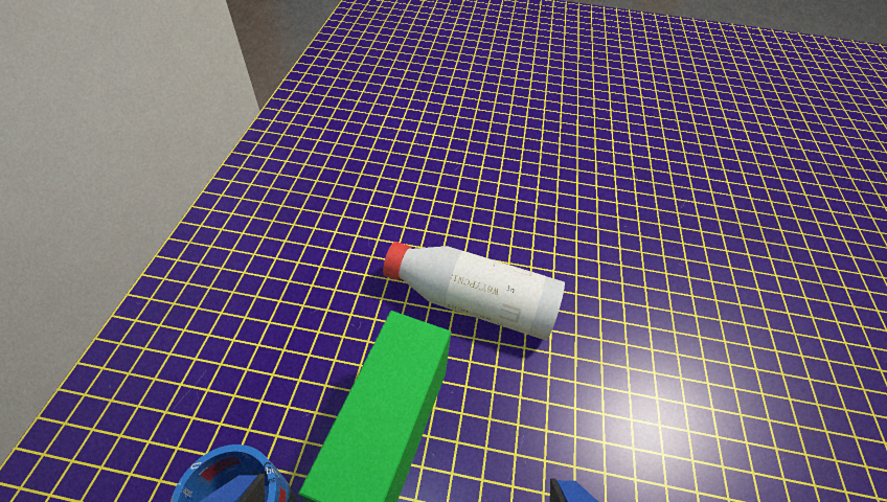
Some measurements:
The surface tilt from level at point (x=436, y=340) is 0°.
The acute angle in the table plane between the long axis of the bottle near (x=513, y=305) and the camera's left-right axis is 19°.
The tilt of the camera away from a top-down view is 38°.
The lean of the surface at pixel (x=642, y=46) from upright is 90°.
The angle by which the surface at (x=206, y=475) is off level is 90°.
